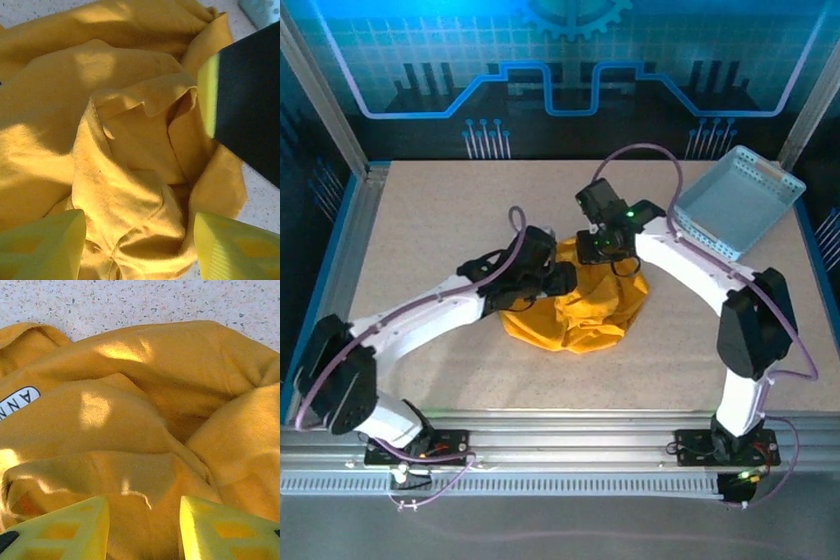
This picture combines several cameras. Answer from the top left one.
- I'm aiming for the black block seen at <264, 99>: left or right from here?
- Right
